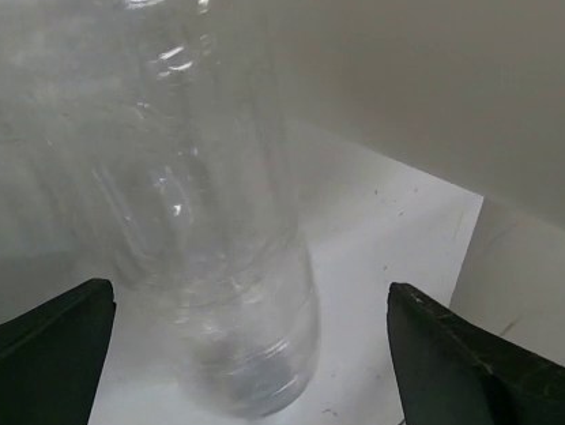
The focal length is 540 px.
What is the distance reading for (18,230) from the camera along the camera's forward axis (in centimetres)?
15.1

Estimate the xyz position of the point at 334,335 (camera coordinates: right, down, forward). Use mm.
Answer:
(35, 83, 360)

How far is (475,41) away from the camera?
11.0cm

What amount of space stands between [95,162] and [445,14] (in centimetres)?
10.8

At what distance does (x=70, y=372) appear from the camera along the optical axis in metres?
0.116

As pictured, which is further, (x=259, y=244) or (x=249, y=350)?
(x=249, y=350)

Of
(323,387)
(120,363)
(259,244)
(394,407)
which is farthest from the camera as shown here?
(394,407)

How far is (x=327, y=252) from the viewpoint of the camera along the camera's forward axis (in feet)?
1.012

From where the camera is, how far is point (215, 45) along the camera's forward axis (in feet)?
0.596

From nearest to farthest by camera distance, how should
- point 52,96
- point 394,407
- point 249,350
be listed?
point 52,96 → point 249,350 → point 394,407

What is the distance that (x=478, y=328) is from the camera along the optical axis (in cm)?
10.7

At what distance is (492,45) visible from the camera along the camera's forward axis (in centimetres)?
10.8

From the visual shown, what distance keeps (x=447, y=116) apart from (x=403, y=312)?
4.8 centimetres

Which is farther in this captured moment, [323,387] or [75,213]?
[323,387]

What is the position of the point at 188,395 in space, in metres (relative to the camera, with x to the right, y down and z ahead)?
(-0.045, 0.087, 0.251)

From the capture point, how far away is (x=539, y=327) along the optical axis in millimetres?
594

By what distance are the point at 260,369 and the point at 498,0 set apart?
239 millimetres

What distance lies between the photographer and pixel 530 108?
11.1 cm

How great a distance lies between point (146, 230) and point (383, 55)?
0.104m

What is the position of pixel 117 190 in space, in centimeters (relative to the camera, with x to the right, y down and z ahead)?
(-5.4, -0.7, 17.3)

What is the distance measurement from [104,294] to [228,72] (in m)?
0.092

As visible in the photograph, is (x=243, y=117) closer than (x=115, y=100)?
No

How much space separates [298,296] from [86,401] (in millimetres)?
184
